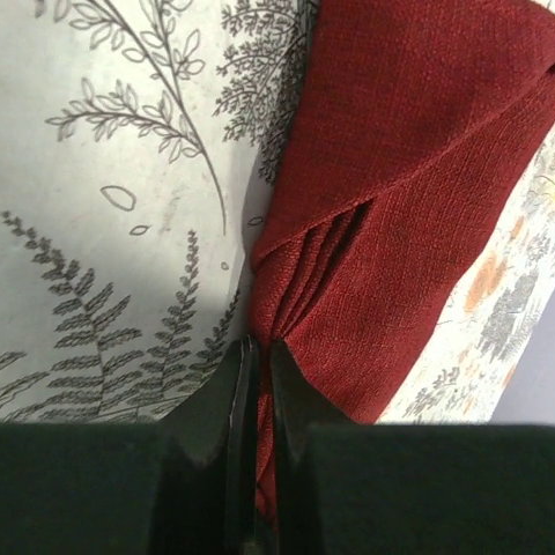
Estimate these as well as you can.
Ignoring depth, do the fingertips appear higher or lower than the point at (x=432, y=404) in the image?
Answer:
higher
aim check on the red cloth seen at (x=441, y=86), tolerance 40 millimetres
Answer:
no
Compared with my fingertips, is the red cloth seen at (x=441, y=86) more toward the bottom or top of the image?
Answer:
top
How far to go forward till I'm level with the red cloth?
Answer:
33 millimetres
